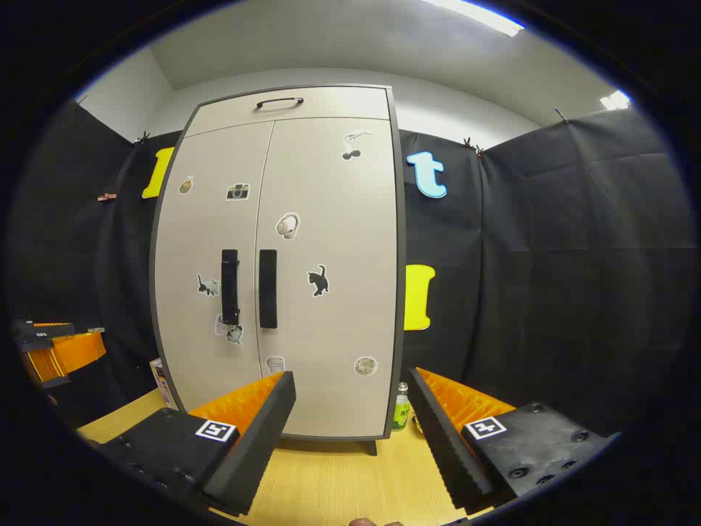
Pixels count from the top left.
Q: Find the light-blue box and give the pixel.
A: not found
Q: Is there a stickered shoe cabinet in this image? Return a boolean.
A: true
